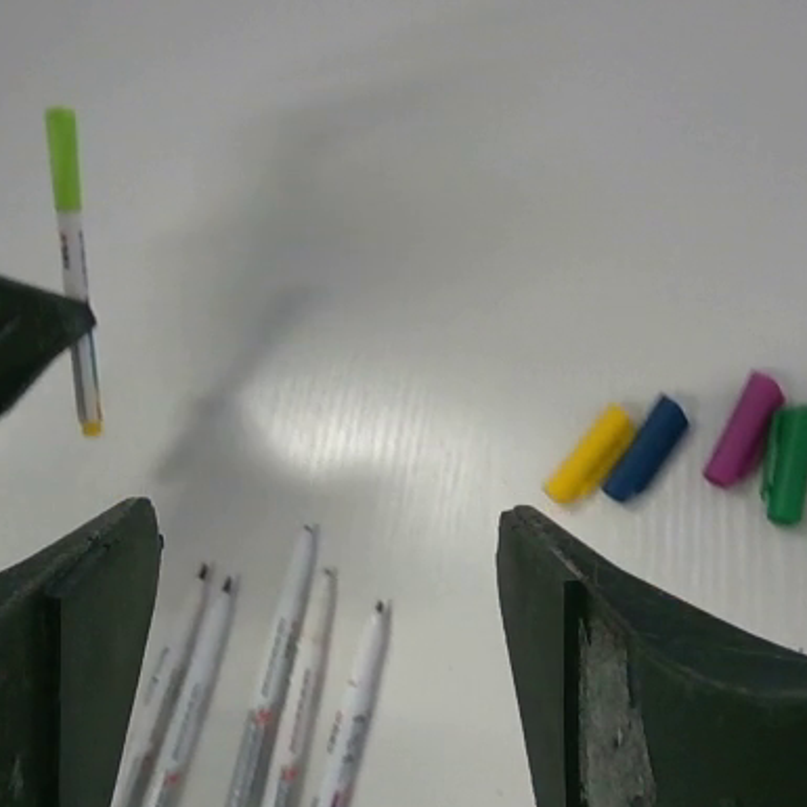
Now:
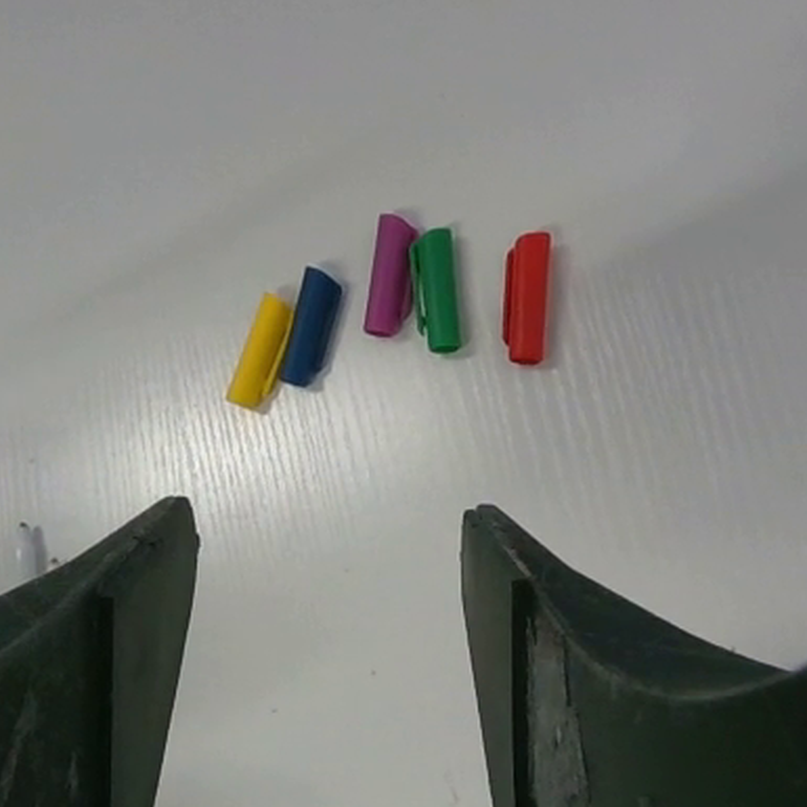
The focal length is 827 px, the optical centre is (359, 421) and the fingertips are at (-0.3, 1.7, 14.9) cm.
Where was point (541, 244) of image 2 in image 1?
out of view
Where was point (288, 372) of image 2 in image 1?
[611, 483]
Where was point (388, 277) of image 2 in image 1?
[744, 432]
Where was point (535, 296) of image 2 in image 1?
out of view
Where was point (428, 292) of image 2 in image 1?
[782, 461]
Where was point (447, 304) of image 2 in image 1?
[798, 479]
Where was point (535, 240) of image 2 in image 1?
out of view
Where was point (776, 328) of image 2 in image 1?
out of view
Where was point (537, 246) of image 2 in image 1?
out of view
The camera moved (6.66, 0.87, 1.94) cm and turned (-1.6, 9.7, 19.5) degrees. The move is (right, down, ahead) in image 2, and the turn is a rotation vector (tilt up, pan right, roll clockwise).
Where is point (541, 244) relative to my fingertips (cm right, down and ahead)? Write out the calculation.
Match in image 1: out of view, so can't triangulate
Estimated depth ~ 26.3 cm
Right of the camera = (x - centre x) * depth / focal length = (541 - 359) * 26.3 / 827 = 5.8 cm
Down from the camera = (y - centre y) * depth / focal length = (244 - 421) * 26.3 / 827 = -5.6 cm
Offset = (right, down, depth) - fingertips = (5.8, -5.6, 26.3) - (-0.3, 1.7, 14.9) = (6.1, -7.3, 11.4) cm
Between the fingers? no
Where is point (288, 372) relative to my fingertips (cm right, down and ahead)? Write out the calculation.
Match in image 1: (611, 483)
Lens distortion: small
With the camera's turn undone = (611, 483) rotated by (1.6, -9.7, -19.5) degrees = (469, 397)
Shift in x = 469 - 288 = 181 px
Pixels from centre = 469 - 359 = 110 px
Depth = (focal length * move right - pixels from centre * move ahead) / shift = (827 * 6.66 - 110 * 1.94) / 181 = (5507.82 - 213.4) / 181 = 5294.42 / 181 = 29.3 cm
Right of the camera = (x - centre x) * depth / focal length = (288 - 359) * 29.3 / 827 = -2.5 cm
Down from the camera = (y - centre y) * depth / focal length = (372 - 421) * 29.3 / 827 = -1.7 cm
Offset = (right, down, depth) - fingertips = (-2.5, -1.7, 29.3) - (-0.3, 1.7, 14.9) = (-2.2, -3.4, 14.4) cm
Between the fingers? no
